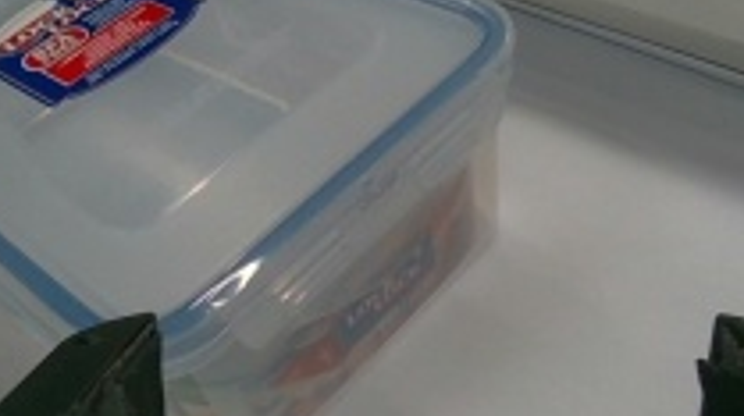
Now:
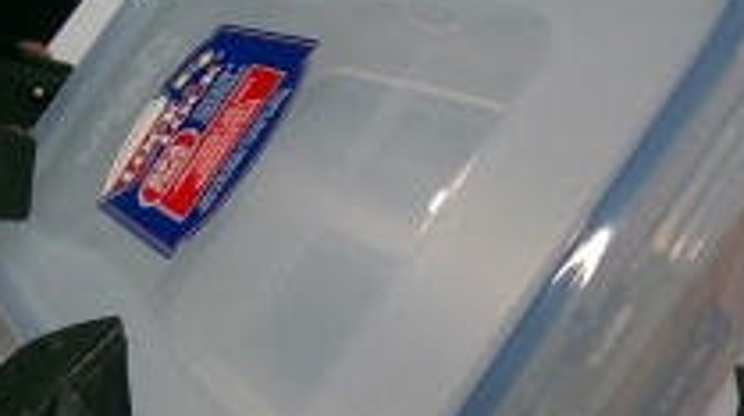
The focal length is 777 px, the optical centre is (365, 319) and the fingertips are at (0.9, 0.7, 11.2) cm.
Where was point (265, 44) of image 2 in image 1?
out of view
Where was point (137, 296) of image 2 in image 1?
[10, 131]
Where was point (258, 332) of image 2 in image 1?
[119, 172]
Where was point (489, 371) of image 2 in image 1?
[310, 199]
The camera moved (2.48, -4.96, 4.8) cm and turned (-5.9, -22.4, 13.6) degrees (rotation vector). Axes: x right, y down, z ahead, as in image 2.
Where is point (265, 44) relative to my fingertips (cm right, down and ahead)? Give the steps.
In image 1: out of view, so can't triangulate
Depth ~ 16.5 cm
Right of the camera = (x - centre x) * depth / focal length = (265 - 365) * 16.5 / 777 = -2.1 cm
Down from the camera = (y - centre y) * depth / focal length = (44 - 319) * 16.5 / 777 = -5.8 cm
From the fingertips = (right, down, depth) - fingertips = (-2.1, -5.8, 16.5) - (0.9, 0.7, 11.2) = (-3.0, -6.5, 5.3) cm
Would closing now pinch that exact spot? no
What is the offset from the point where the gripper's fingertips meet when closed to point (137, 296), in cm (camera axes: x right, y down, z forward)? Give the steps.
In image 1: (10, 131)
Lens distortion: small
With the camera's turn undone = (10, 131) rotated by (5.9, 22.4, -13.6) degrees = (290, 116)
Shift in y = 116 - 296 = -180 px
Pixels from centre = 116 - 319 = -203 px
Depth = (focal length * move down - pixels from centre * move ahead) / shift = (777 * (-4.96) - (-203) * 4.8) / (-180) = (-3853.92 - (-974.4)) / (-180) = -2879.52 / (-180) = 16.0 cm
Right of the camera = (x - centre x) * depth / focal length = (137 - 365) * 16.0 / 777 = -4.7 cm
Down from the camera = (y - centre y) * depth / focal length = (296 - 319) * 16.0 / 777 = -0.5 cm
From the fingertips = (right, down, depth) - fingertips = (-4.7, -0.5, 16.0) - (0.9, 0.7, 11.2) = (-5.6, -1.2, 4.8) cm
Would closing now pinch that exact spot? no
